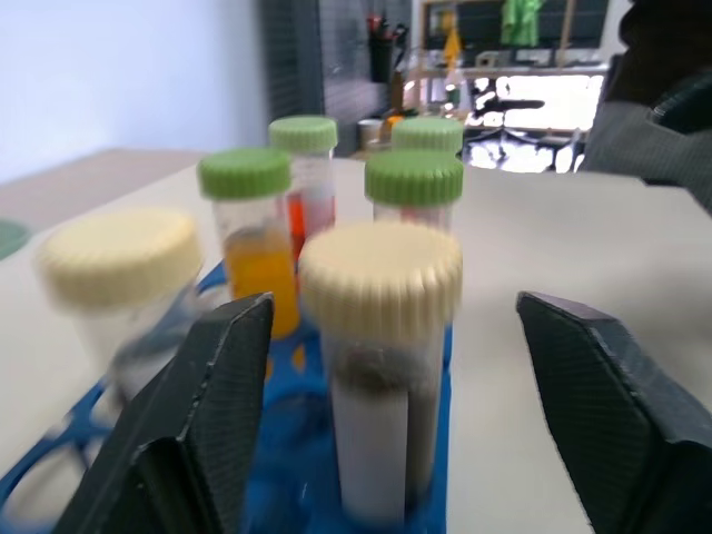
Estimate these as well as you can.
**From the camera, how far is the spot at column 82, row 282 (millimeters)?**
101

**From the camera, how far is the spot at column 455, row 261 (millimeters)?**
101

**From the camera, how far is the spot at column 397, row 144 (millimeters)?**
220

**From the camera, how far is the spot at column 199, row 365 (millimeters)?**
68

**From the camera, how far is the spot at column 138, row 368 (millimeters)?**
117

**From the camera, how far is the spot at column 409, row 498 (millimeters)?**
128

